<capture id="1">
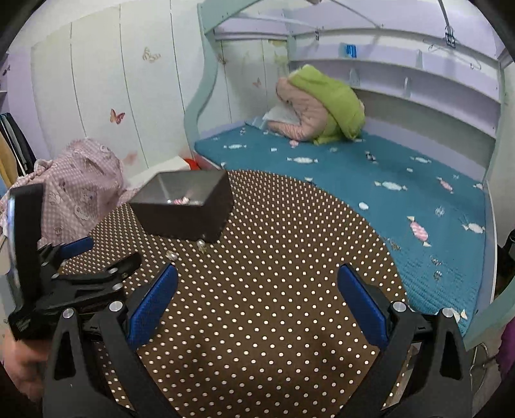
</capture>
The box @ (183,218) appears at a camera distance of 0.255 m.
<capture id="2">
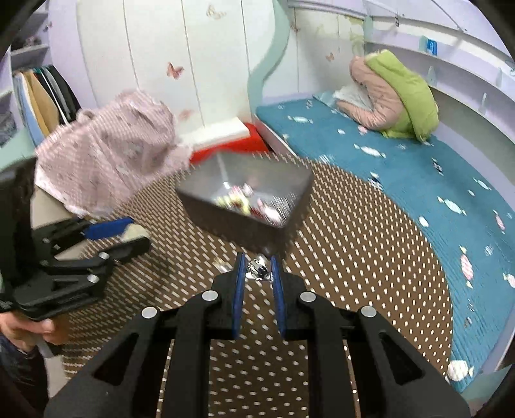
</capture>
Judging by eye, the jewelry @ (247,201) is 0.288 m from the camera.
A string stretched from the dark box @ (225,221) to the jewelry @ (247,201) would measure 0.081 m.
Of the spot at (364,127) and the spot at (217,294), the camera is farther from the spot at (364,127).
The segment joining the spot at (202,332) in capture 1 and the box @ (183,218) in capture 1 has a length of 0.147 m.
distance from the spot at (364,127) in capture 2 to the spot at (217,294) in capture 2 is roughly 1.337 m
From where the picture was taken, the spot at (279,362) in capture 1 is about 0.142 m away.
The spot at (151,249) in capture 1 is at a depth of 0.278 m.
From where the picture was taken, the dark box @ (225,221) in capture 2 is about 0.214 m away.
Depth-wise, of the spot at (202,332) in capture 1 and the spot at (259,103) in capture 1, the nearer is the spot at (202,332) in capture 1.
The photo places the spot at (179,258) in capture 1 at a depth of 0.260 m.
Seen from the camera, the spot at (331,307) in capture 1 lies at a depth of 0.181 m.
